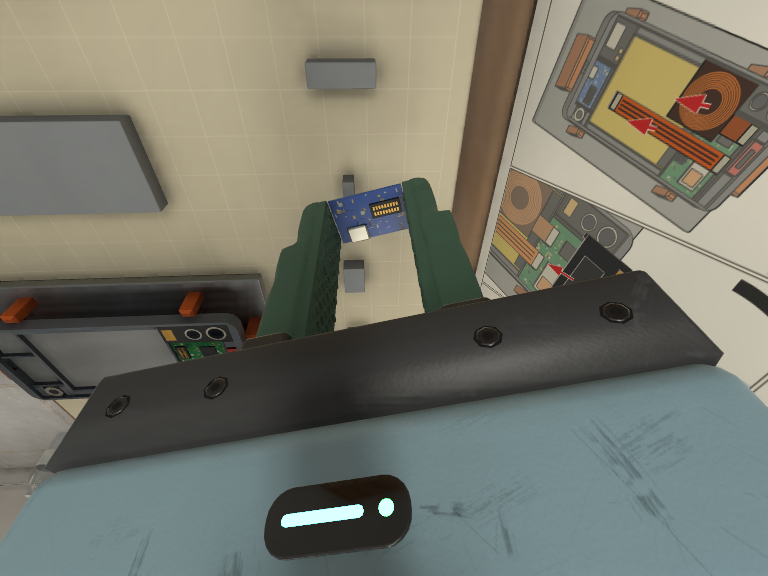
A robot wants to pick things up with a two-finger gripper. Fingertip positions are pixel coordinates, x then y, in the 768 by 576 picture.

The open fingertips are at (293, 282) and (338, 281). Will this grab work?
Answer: No

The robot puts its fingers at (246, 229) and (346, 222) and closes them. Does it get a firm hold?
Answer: No

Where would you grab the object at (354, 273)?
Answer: [[327, 273], [380, 271]]

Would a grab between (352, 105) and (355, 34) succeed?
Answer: Yes

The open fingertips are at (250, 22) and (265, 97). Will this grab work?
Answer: No

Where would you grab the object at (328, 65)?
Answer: [[338, 24], [343, 112]]

